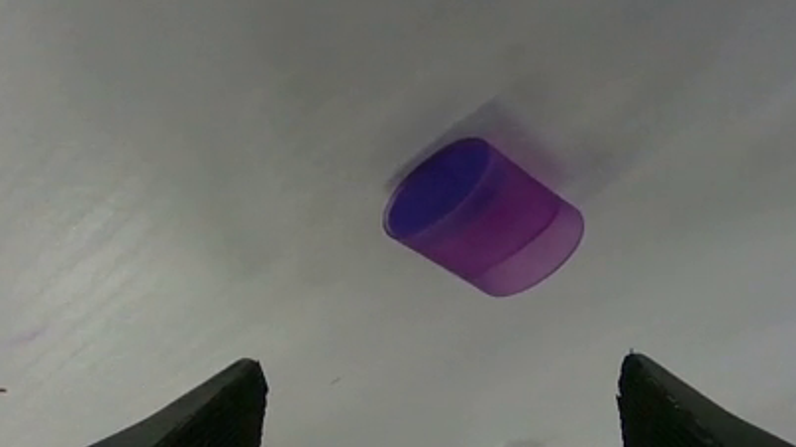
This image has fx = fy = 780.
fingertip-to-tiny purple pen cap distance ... 3.0 cm
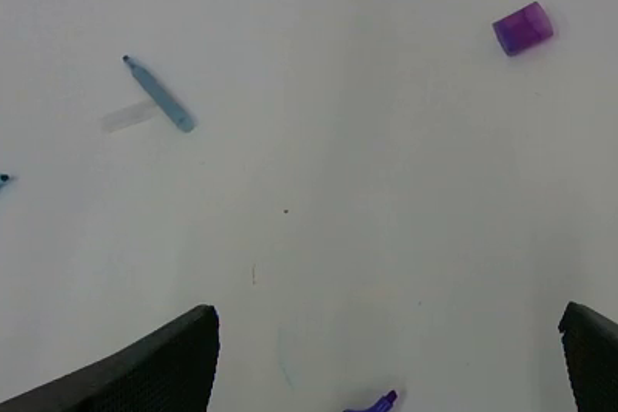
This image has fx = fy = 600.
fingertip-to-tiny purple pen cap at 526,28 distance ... 28.5 cm
